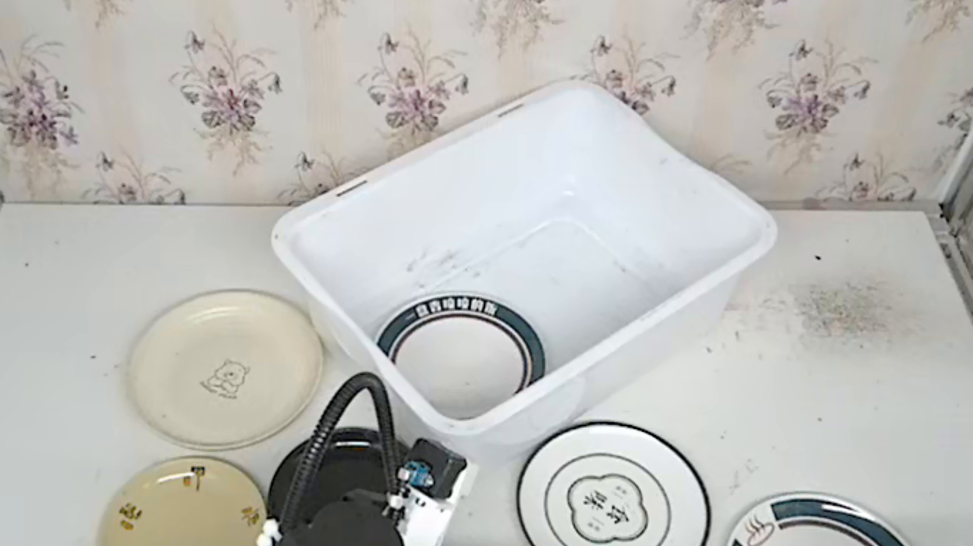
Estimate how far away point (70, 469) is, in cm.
100.2
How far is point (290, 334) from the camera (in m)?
1.10
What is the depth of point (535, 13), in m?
1.12
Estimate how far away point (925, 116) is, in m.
1.20
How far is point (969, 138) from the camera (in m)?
1.23
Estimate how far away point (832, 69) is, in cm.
117.6
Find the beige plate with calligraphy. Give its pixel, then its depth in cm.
(159, 519), 96.5 cm
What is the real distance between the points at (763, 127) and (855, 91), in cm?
10.6
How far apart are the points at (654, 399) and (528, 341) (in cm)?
14.2
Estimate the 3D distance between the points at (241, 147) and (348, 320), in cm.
37.3
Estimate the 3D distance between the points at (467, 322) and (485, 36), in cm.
31.5
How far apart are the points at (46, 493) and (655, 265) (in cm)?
68.8
